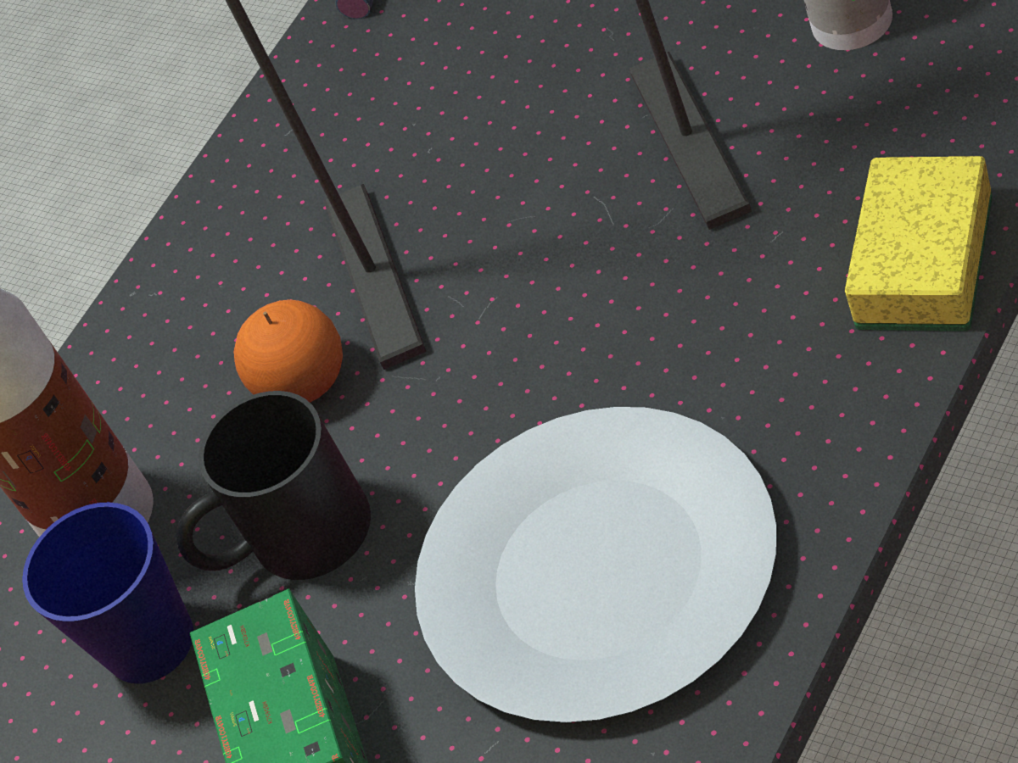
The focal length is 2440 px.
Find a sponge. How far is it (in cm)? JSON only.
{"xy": [920, 243], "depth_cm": 146.4}
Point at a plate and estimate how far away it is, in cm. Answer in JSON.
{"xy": [595, 564], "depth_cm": 143.1}
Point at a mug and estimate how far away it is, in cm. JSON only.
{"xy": [285, 514], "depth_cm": 143.9}
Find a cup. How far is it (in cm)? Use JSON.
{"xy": [96, 576], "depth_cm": 148.3}
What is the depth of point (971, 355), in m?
1.449
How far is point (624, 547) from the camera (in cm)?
143.2
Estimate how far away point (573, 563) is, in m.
1.436
